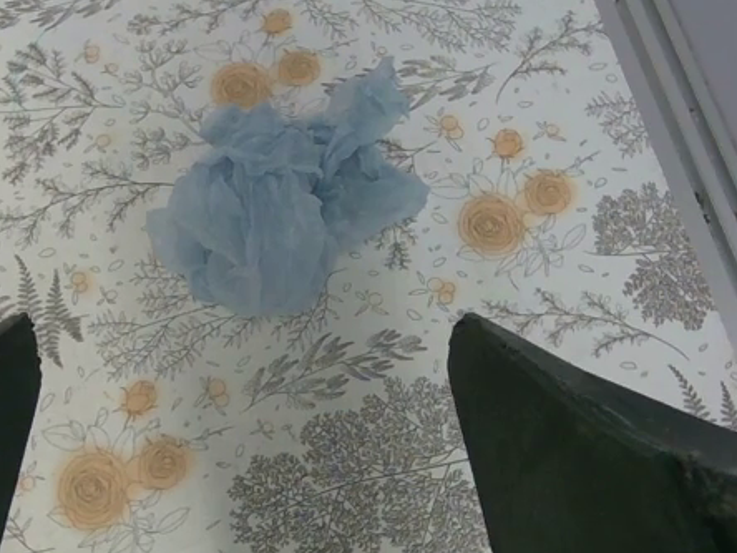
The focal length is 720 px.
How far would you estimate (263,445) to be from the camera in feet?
1.32

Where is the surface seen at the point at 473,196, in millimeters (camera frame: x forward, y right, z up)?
(454, 62, 49)

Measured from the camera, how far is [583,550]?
0.10 metres

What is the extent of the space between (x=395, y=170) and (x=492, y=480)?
29.6 cm

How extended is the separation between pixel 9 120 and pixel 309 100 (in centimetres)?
20.0

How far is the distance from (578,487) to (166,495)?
33.5cm

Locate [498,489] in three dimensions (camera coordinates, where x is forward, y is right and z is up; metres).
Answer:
(0.127, 0.021, -0.035)

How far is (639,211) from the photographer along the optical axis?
1.511 feet

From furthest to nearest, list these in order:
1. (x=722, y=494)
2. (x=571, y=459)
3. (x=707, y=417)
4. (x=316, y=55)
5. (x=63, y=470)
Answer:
(x=316, y=55) > (x=707, y=417) > (x=63, y=470) > (x=571, y=459) > (x=722, y=494)

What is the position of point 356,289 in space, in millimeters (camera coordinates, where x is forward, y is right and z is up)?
(431, -9, -8)

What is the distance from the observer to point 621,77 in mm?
486

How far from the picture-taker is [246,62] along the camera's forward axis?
18.32 inches

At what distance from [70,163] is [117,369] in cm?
13.8

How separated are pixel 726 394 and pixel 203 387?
0.29 m

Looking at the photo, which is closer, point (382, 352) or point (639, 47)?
point (382, 352)

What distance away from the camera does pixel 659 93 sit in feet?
1.61

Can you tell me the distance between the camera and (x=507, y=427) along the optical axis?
122mm

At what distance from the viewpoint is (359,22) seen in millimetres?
481

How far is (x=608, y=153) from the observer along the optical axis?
0.47 metres

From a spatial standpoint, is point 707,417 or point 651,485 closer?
point 651,485

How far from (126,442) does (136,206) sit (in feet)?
0.47

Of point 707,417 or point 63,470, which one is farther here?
point 707,417

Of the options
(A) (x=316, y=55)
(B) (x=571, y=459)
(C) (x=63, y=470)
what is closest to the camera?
(B) (x=571, y=459)
